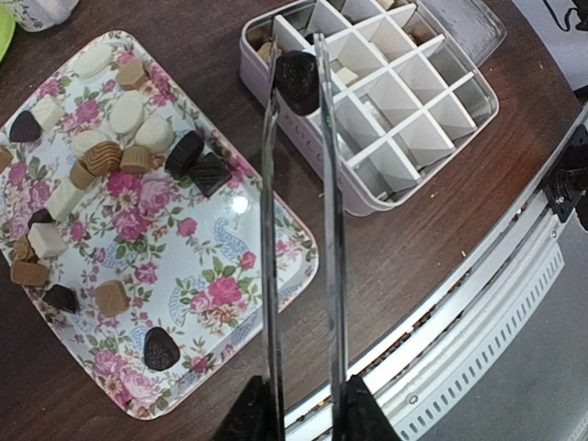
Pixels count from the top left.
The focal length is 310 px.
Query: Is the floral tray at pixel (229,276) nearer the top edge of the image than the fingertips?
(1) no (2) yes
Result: 2
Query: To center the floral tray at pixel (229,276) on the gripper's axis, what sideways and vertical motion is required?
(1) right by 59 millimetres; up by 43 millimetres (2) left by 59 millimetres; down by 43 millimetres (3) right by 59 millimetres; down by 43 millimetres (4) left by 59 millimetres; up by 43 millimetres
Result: 2
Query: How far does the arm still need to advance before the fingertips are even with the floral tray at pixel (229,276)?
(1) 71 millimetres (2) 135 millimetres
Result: 2
